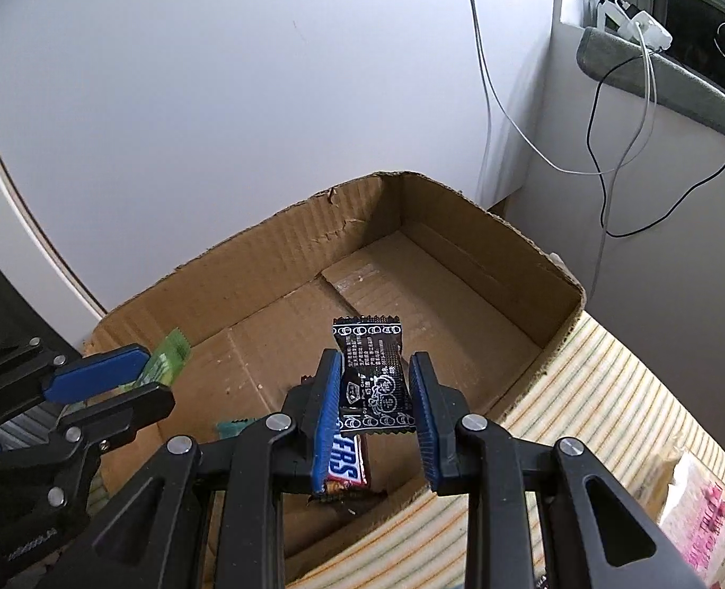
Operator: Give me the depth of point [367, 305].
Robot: I'd say 0.222 metres.
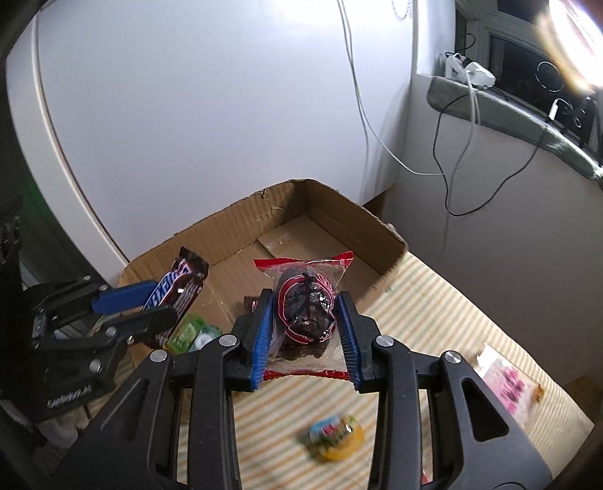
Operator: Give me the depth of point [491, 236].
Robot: I'd say 0.418 metres.
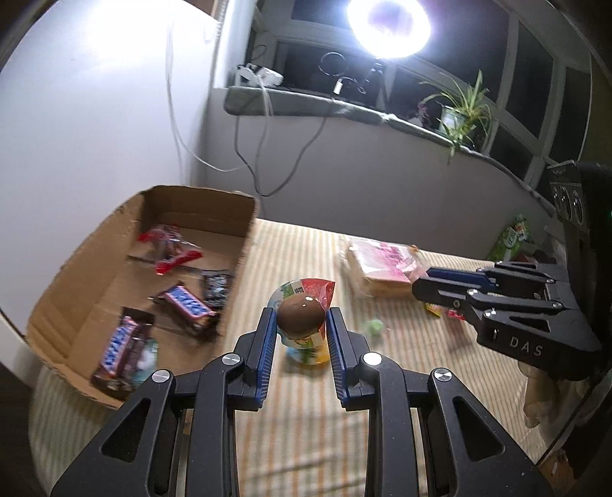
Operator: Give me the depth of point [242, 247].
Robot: I'd say 0.294 metres.
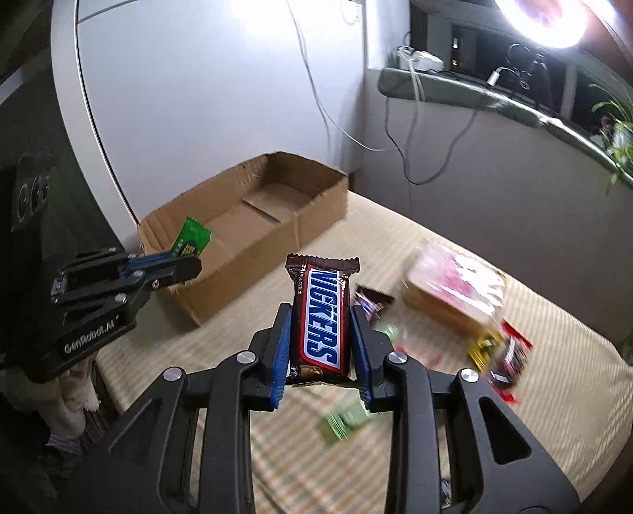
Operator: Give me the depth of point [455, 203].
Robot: I'd say 0.570 metres.
